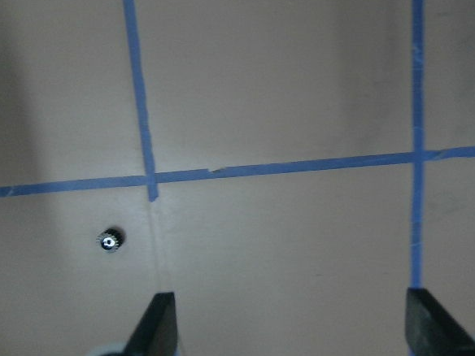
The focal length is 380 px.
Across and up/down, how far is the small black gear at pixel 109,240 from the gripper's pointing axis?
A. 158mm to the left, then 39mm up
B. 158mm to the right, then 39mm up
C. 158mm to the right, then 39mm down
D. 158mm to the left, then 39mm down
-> D
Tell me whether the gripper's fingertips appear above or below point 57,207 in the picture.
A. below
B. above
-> A
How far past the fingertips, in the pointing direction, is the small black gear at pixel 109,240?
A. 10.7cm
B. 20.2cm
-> B
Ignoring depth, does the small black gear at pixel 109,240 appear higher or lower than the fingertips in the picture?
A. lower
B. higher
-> B
